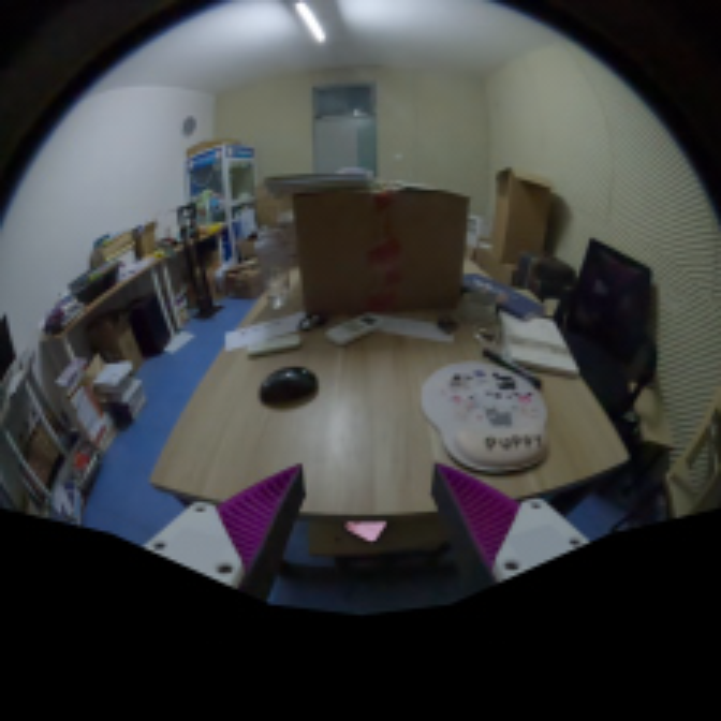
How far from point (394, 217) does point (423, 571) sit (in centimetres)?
109.2

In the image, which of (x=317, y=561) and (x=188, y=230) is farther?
(x=188, y=230)

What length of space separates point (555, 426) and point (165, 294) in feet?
9.148

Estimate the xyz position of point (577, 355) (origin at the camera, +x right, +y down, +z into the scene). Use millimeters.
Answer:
(1010, -19, 1021)

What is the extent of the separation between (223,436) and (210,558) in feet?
1.248

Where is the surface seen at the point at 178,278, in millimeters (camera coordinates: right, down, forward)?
(-1998, -891, 2517)

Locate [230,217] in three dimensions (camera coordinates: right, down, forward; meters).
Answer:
(-1.599, -1.741, 2.851)

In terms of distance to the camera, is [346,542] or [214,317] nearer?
[346,542]

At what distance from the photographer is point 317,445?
38.5cm

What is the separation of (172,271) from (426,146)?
349.1cm

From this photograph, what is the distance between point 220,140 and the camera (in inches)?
96.75

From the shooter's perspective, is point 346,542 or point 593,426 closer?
point 593,426

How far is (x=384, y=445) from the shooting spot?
0.381 meters

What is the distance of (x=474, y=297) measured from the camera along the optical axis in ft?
2.291

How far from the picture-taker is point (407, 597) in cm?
67.9

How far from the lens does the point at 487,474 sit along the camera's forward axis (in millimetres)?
325

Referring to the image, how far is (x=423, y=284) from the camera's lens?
69.4 centimetres

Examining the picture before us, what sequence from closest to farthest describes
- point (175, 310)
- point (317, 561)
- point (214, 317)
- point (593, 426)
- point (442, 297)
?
point (593, 426), point (442, 297), point (317, 561), point (175, 310), point (214, 317)

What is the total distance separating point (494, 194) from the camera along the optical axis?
3032 millimetres

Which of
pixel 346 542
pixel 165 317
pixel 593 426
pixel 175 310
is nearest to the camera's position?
pixel 593 426

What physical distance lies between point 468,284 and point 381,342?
0.411 m

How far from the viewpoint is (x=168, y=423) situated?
4.381 feet

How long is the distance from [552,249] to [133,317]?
3582 mm
